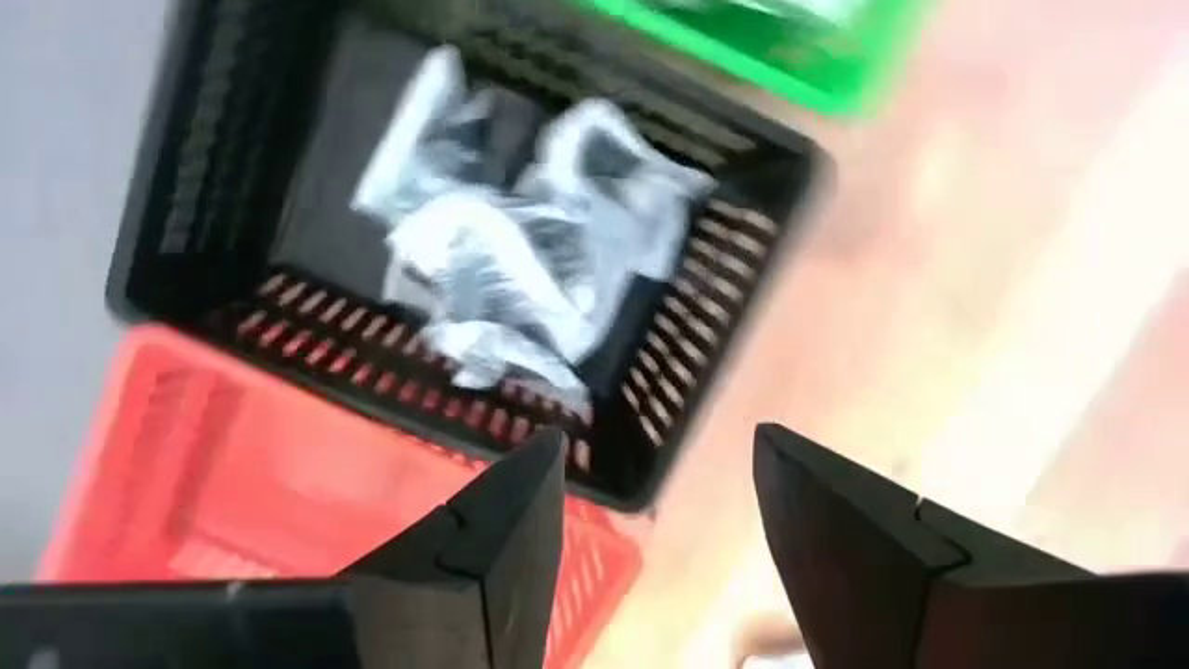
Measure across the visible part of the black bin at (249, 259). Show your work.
Physical span ~ 15.2 cm
Edges: (159, 92), (742, 319)
Apparent span = sqrt((742 - 159)**2 + (319 - 92)**2) = 626 px
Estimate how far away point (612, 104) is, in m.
0.167
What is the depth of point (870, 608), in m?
0.068
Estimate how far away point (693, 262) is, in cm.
19.2
